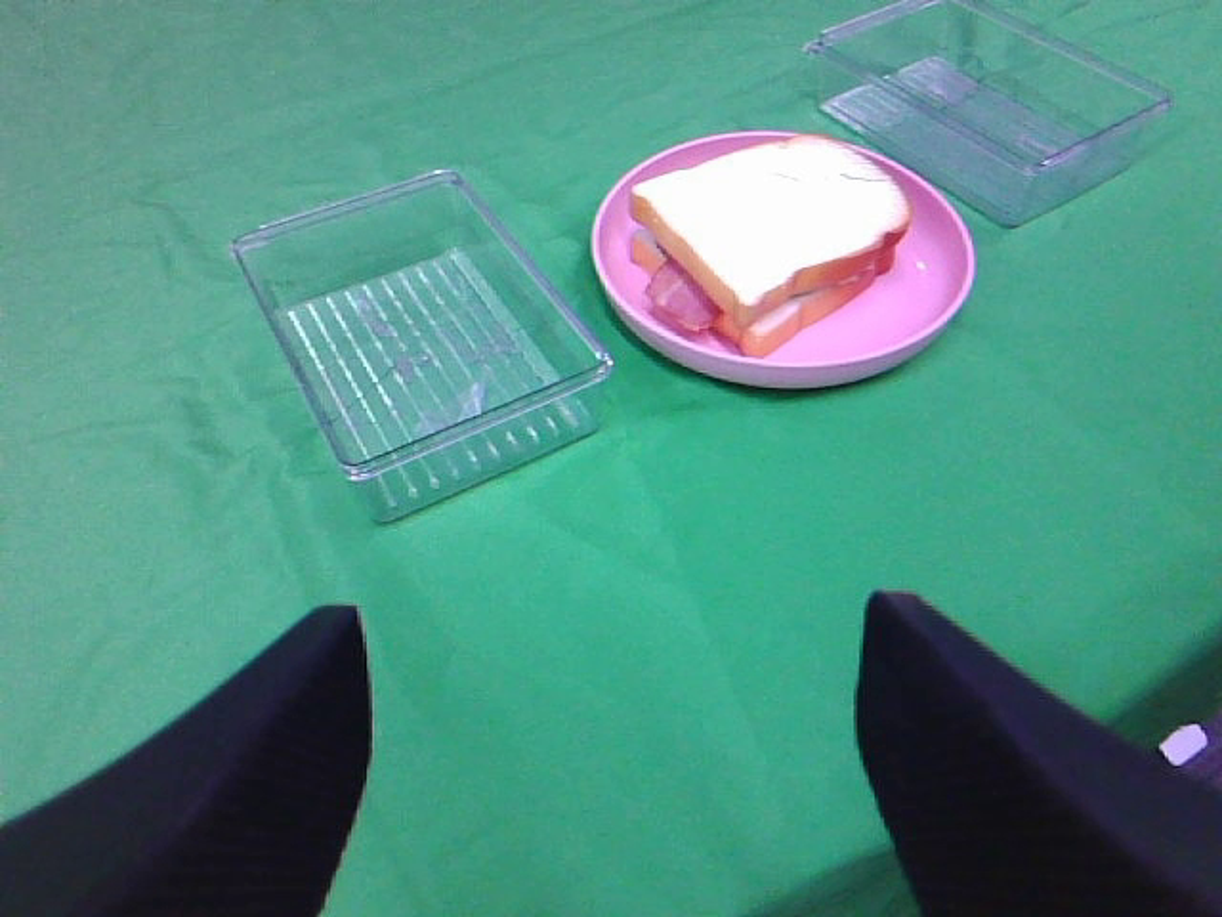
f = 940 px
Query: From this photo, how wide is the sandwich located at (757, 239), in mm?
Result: ~151 mm
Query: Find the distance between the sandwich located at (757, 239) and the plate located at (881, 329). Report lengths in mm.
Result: ~85 mm
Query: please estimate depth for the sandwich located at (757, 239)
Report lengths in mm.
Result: ~506 mm
